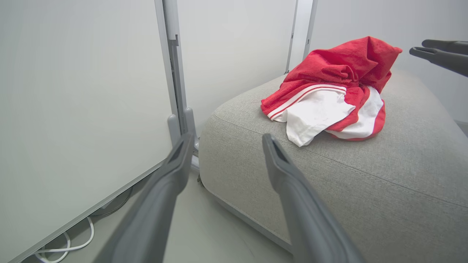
Query: The clothing at <325, 99>: how wide? Report lengths in meters.
Result: 0.237 meters.
